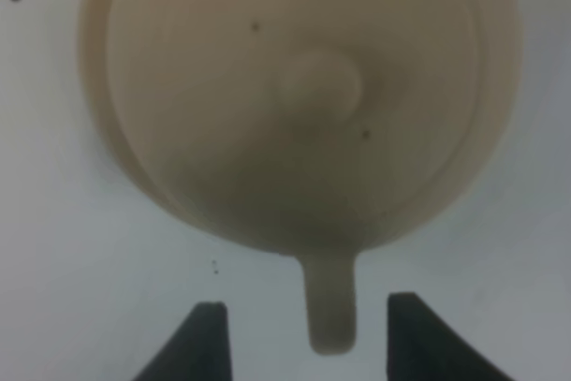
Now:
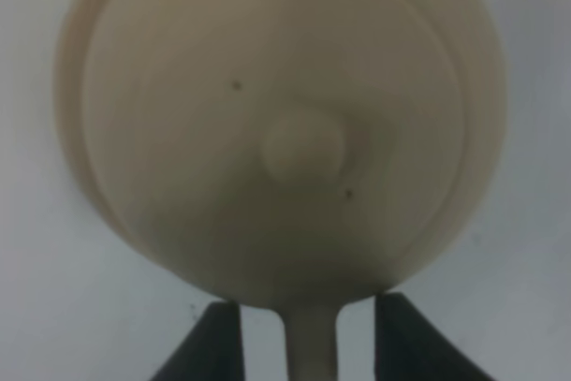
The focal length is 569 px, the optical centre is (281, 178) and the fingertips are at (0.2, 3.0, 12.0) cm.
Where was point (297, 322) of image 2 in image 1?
[313, 267]
